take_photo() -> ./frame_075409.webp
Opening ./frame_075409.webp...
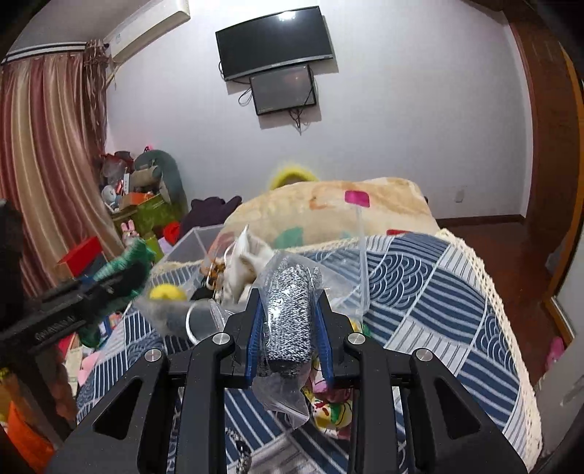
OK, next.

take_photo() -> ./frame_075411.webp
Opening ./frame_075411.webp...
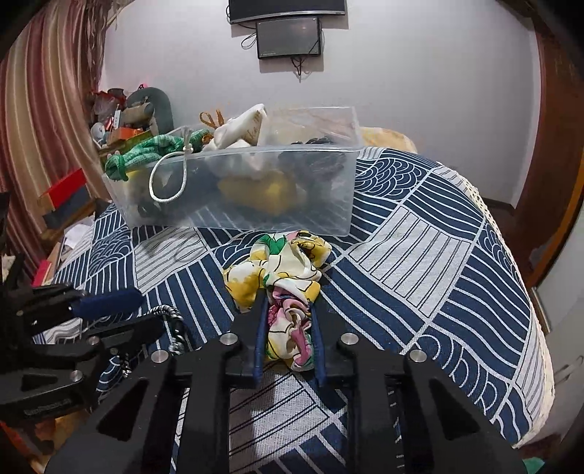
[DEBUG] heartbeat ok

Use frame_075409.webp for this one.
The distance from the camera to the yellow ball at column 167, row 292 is 9.1 inches.
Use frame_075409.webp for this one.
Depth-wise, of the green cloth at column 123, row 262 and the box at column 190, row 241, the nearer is the green cloth.
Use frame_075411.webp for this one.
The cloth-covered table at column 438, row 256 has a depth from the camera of 5.1 inches.
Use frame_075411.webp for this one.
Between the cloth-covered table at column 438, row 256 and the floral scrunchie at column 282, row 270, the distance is 4.3 inches.
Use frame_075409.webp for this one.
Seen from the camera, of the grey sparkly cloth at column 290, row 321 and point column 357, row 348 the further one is the grey sparkly cloth at column 290, row 321.
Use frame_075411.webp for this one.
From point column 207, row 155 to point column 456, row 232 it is 7.5 inches.
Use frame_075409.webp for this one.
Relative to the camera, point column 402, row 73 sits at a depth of 39.4 inches.
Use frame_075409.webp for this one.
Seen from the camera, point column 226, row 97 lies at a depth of 50.9 inches.
